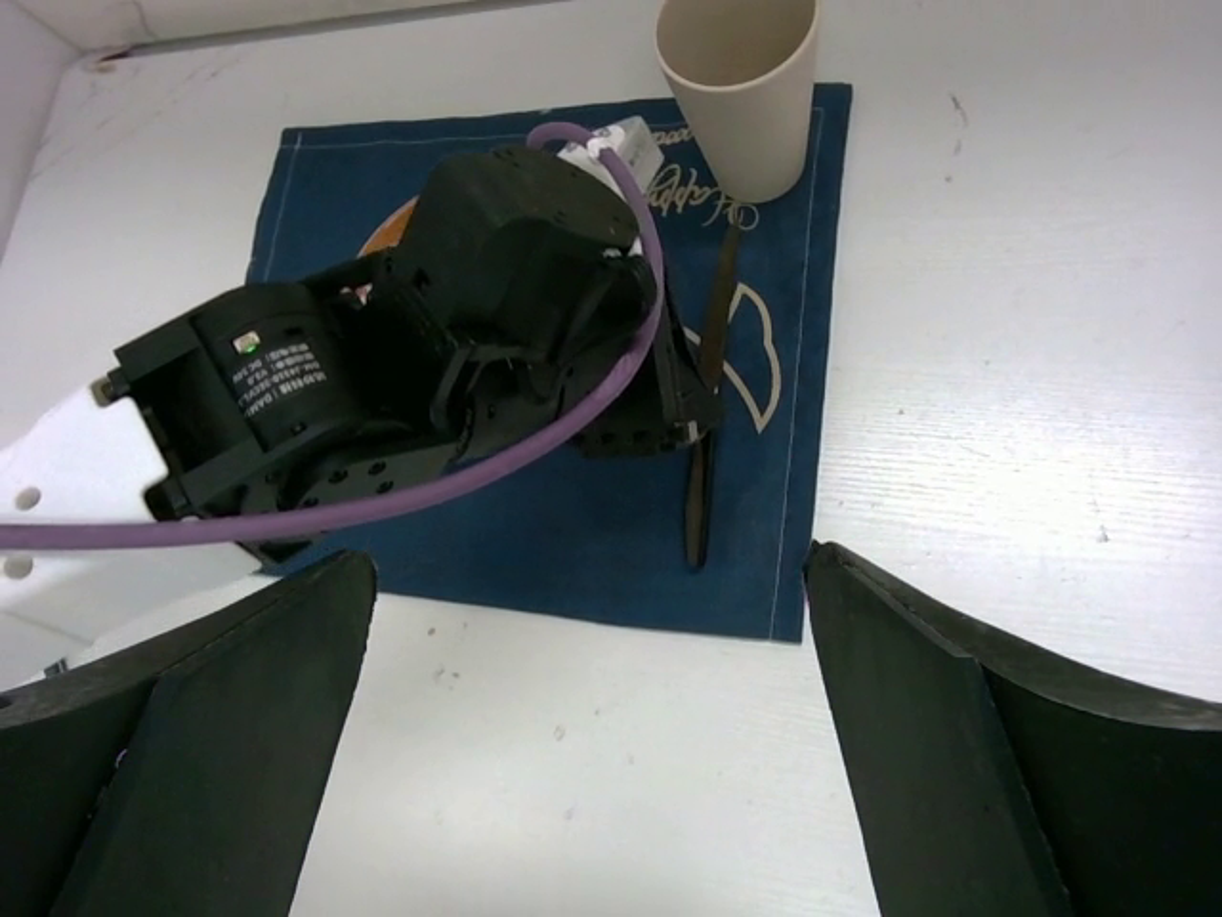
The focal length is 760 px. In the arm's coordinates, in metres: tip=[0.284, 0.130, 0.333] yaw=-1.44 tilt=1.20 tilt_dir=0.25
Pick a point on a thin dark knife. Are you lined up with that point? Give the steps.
Thin dark knife: pixel (697, 511)
Spot straight below the gripper: (763, 652)
Error right in the picture ≈ -0.032 m
Error up in the picture ≈ 0.083 m
Picture right, in the arm's axes = (cos(yaw), sin(yaw)) = (cos(-1.44), sin(-1.44)) = (0.130, -0.991)
Picture up, in the arm's axes = (-sin(yaw), cos(yaw)) = (0.991, 0.130)
Move = error right × picture right + error up × picture up = -0.032 × (0.130, -0.991) + 0.083 × (0.991, 0.130) = (0.078, 0.043) m
Goal = tip + move = (0.284, 0.130) + (0.078, 0.043) = (0.362, 0.173) m
Length of the move = √(0.078² + 0.043²) = 0.089 m
Lined up (within 0.02 m)? 0.089 ≥ 0.02, so no
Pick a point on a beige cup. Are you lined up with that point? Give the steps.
Beige cup: pixel (736, 58)
Spot straight below the gripper: (763, 652)
Error right in the picture ≈ 0.017 m (measured parallel to the ground, though from here the point appears left of the landing spot)
Error up in the picture ≈ 0.333 m
Picture right, in the arm's axes = (cos(yaw), sin(yaw)) = (cos(-1.44), sin(-1.44)) = (0.130, -0.991)
Picture up, in the arm's axes = (-sin(yaw), cos(yaw)) = (0.991, 0.130)
Move = error right × picture right + error up × picture up = 0.017 × (0.130, -0.991) + 0.333 × (0.991, 0.130) = (0.332, 0.026) m
Goal = tip + move = (0.284, 0.130) + (0.332, 0.026) = (0.616, 0.156) m
Length of the move = √(0.332² + 0.026²) = 0.333 m
Lined up (within 0.02 m)? 0.333 ≥ 0.02, so no
